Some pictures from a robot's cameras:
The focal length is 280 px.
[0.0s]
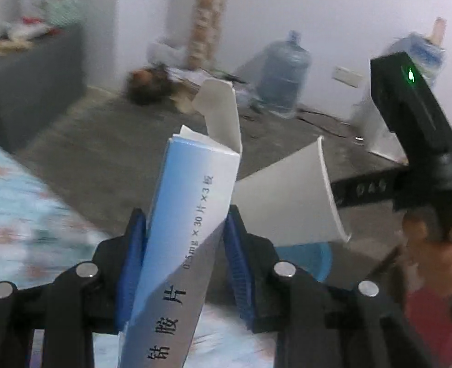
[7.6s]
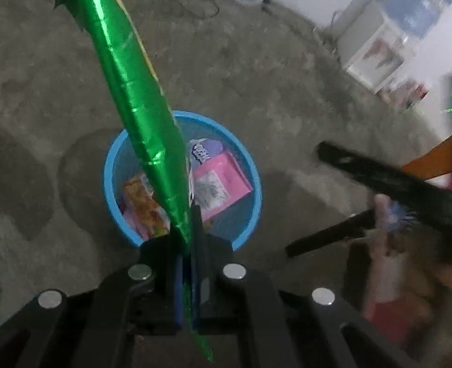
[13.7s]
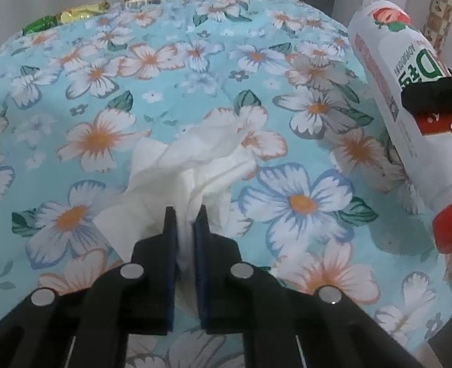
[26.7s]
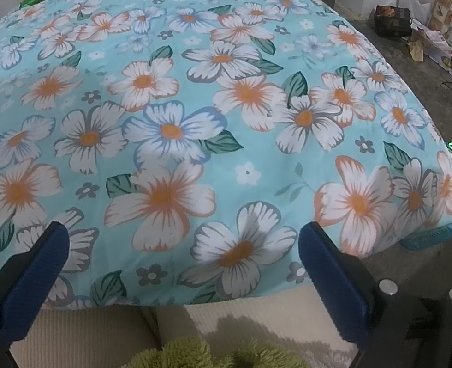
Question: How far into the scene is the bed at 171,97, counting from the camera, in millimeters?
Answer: 231 mm

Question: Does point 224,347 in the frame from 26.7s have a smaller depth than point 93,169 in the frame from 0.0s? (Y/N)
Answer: Y

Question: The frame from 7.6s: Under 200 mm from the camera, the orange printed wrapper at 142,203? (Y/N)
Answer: N

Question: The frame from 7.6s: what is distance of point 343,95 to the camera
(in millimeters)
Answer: 1160 mm

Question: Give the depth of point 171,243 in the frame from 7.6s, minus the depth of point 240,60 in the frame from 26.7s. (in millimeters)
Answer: -163 mm

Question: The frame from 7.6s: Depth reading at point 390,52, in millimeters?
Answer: 1091 mm

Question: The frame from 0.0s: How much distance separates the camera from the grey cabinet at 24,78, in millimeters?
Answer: 838 mm

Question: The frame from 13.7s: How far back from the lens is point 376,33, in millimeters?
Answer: 183 mm

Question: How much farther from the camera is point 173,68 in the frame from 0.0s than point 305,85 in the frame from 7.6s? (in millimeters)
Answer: 482 mm

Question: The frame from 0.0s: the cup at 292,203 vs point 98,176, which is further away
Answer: point 98,176

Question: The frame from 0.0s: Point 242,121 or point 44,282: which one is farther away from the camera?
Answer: point 242,121

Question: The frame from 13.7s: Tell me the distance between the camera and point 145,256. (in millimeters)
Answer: 90 mm

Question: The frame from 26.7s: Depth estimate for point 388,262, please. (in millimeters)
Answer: 670 mm

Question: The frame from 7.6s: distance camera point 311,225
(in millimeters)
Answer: 807 mm

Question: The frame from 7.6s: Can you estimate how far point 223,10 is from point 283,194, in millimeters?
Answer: 791 mm

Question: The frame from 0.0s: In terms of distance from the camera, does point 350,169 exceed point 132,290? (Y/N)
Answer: Y

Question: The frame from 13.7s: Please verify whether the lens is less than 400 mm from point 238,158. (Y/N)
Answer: Y

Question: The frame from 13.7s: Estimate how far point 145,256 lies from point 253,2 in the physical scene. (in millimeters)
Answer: 453 mm

